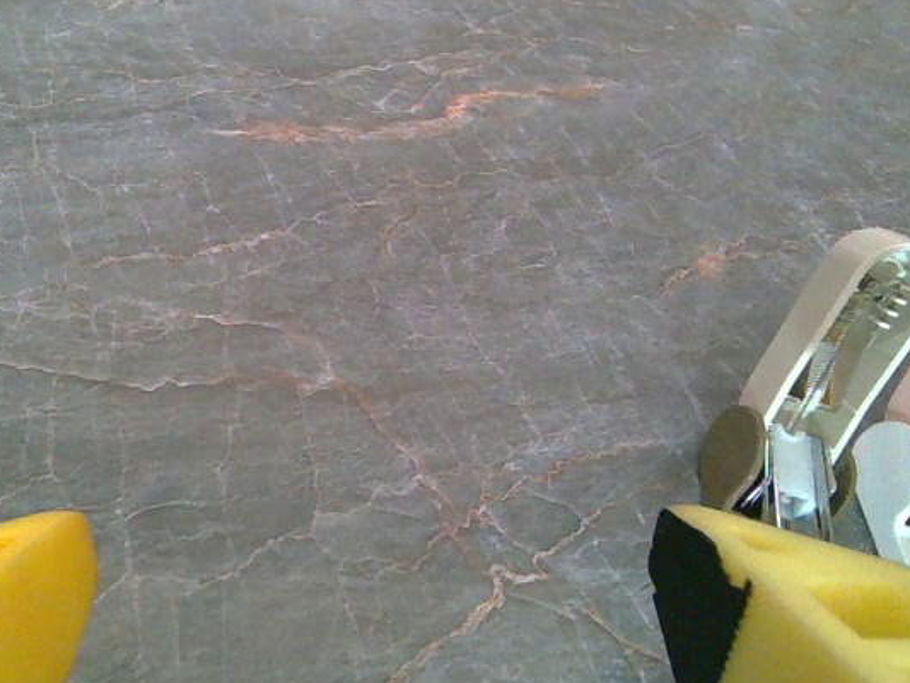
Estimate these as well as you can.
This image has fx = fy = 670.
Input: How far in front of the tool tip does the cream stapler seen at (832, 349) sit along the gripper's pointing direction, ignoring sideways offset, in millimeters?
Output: 81 millimeters.
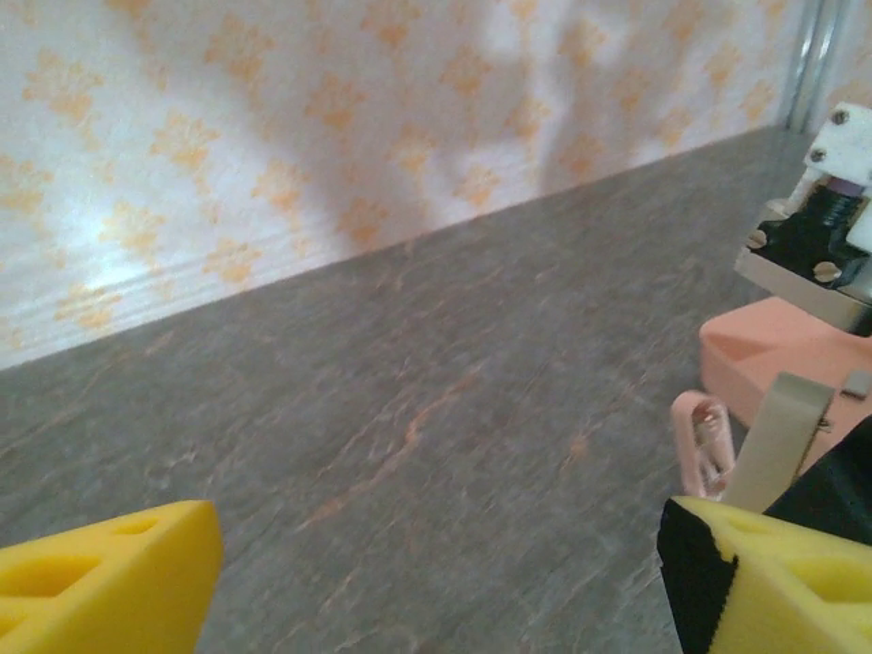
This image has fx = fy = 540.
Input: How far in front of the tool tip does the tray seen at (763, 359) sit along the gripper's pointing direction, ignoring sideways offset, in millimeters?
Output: 271 millimeters.
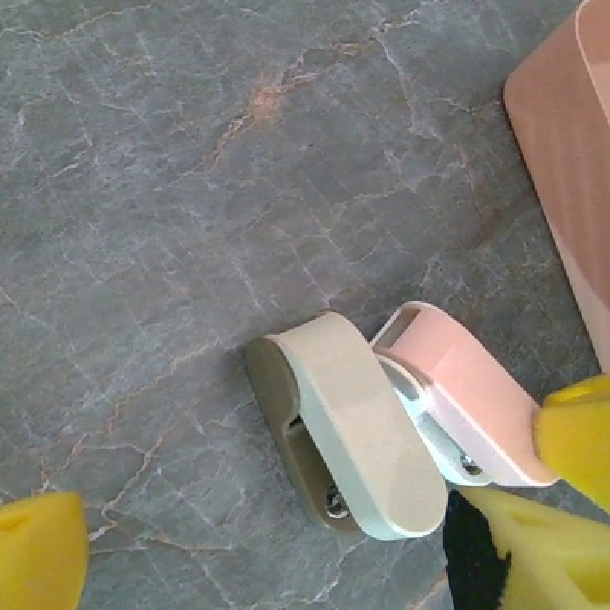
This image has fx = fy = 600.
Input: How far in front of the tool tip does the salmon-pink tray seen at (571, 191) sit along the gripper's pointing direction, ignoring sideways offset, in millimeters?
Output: 157 millimeters.
